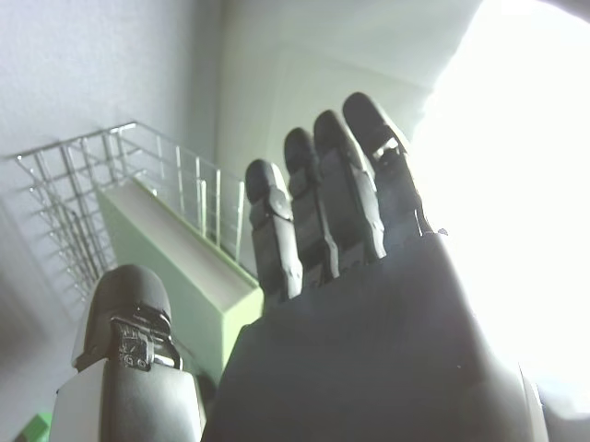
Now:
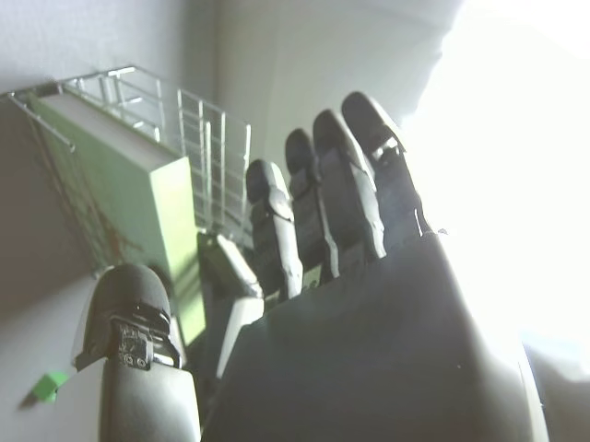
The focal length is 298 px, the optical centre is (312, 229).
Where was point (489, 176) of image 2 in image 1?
[476, 220]
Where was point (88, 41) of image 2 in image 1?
[97, 104]
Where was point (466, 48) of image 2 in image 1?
[449, 106]
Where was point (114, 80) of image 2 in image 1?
[117, 139]
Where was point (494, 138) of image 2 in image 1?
[478, 186]
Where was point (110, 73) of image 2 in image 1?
[112, 130]
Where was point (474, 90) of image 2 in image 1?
[457, 143]
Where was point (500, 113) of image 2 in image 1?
[482, 164]
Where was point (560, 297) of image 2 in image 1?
[551, 335]
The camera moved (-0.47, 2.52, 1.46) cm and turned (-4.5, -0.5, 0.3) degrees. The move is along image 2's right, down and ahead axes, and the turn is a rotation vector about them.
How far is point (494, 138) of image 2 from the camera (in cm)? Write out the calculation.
Same point in image 1: (478, 186)
Lens distortion: small
With the camera's turn undone = (478, 186) rotated by (4.5, 0.5, -0.3) degrees = (484, 161)
Parallax in y = 161 - 138 = 23 px
Pixels from centre = 161 - 229 = -68 px
Depth = (focal length * move down - pixels from centre * move ahead) / parallax = (298 * 2.52 - (-68) * 1.46) / 23 = (750.96 - (-99.28)) / 23 = 850.24 / 23 = 37.0 cm
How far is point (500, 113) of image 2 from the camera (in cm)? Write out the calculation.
Same point in image 1: (482, 164)
Lens distortion: small
With the camera's turn undone = (482, 164) rotated by (4.5, 0.5, -0.3) degrees = (489, 138)
Parallax in y = 138 - 113 = 25 px
Pixels from centre = 138 - 229 = -91 px
Depth = (focal length * move down - pixels from centre * move ahead) / parallax = (298 * 2.52 - (-91) * 1.46) / 25 = (750.96 - (-132.86)) / 25 = 883.82 / 25 = 35.4 cm
